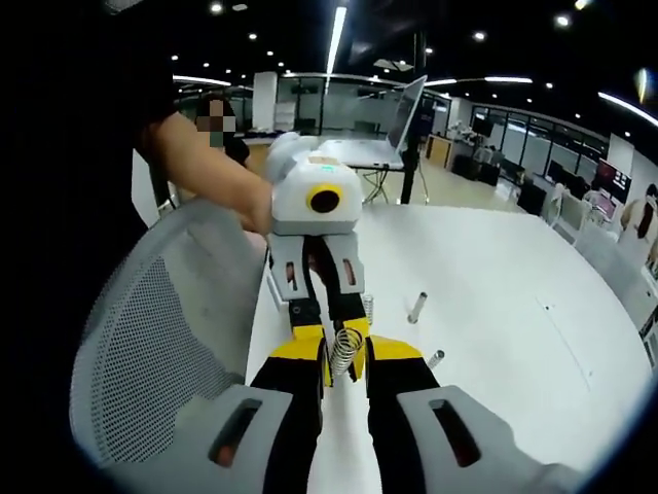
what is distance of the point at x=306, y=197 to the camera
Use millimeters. 152
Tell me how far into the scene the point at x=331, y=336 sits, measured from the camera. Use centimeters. 28.1
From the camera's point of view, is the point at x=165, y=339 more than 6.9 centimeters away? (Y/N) Y
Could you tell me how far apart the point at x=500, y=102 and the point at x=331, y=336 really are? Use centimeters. 658.3
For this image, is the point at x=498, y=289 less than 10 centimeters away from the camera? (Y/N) N
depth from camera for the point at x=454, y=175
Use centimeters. 407.3
